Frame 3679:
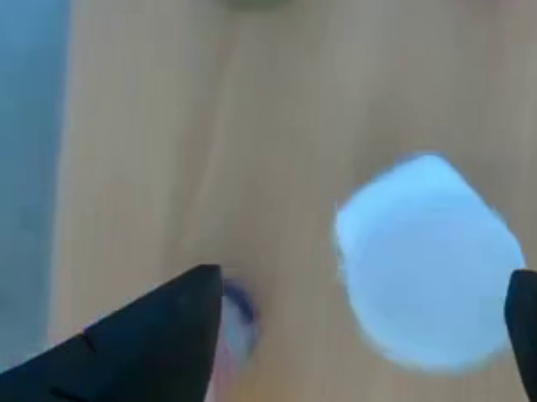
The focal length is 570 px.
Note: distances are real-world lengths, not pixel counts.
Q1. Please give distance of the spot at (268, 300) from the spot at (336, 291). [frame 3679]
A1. It comes to 0.027 m.

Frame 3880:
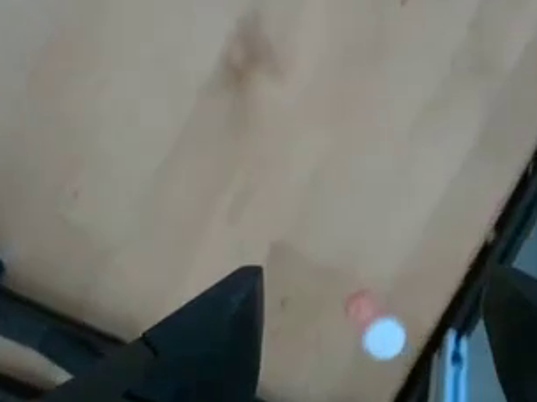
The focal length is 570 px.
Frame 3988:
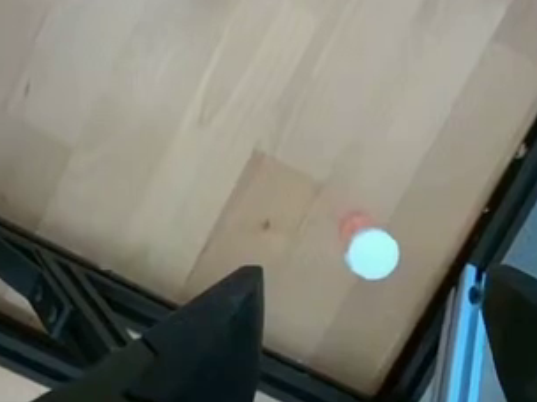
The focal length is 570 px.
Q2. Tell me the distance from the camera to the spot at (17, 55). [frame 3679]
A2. The spot at (17, 55) sits about 1.256 m away.

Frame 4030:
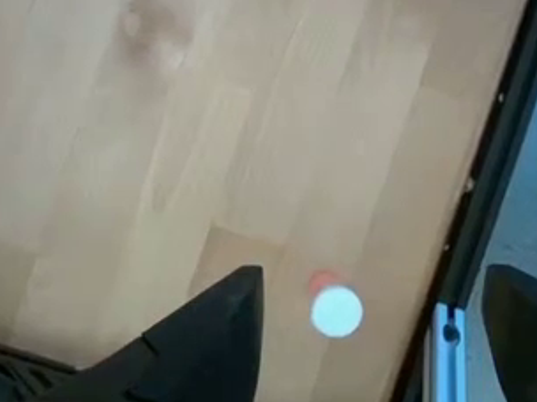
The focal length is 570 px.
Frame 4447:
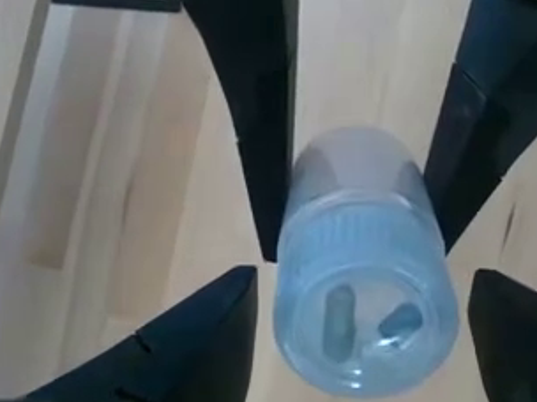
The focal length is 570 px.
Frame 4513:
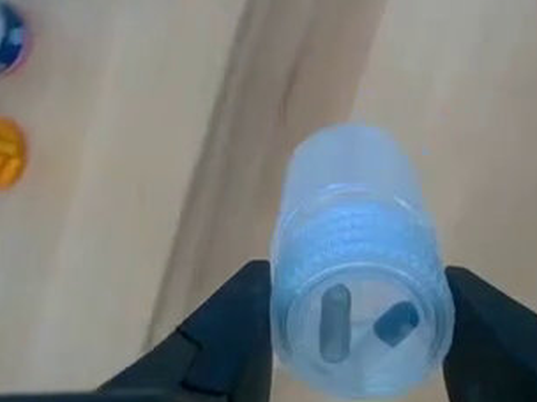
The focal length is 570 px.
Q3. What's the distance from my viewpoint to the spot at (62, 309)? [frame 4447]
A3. It's 0.470 m away.

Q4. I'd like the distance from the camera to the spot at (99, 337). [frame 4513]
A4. That's 0.301 m.

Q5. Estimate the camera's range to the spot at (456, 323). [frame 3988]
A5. Around 0.341 m.

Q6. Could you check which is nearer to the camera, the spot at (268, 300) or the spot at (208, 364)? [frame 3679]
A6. Should be the spot at (208, 364).

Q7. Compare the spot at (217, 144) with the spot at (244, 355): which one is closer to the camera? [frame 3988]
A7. That would be the spot at (244, 355).

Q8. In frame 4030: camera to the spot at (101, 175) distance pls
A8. Close to 0.356 m.

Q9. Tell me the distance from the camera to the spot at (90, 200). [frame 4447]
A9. Somewhere near 0.476 m.

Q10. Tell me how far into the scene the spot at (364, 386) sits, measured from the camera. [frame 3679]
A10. Around 0.222 m.

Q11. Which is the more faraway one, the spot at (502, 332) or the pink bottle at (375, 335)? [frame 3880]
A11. The pink bottle at (375, 335) sits farther back.

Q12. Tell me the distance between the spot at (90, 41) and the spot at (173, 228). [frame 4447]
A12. Straight line: 0.180 m.

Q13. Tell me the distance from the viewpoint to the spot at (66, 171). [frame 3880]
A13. Roughly 0.379 m.

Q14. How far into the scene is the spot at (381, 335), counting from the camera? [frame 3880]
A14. Looks like 0.361 m.

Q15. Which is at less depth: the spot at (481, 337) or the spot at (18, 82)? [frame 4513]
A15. The spot at (481, 337) is in front.

